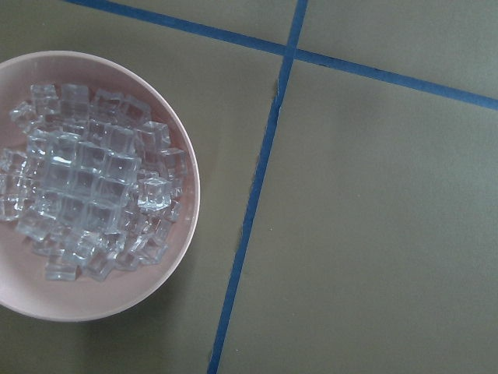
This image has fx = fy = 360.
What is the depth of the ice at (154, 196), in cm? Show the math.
Real span ~ 2.8 cm
Edge pixels: (154, 178), (154, 209)
Span in pixels = 209 - 178 = 31 px
Distance from the camera = focal length * real span / span in pixels = 360 * 2.8 / 31 = 32.5 cm
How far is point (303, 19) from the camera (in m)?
0.35
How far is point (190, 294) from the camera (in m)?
0.37
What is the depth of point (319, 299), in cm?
37.7
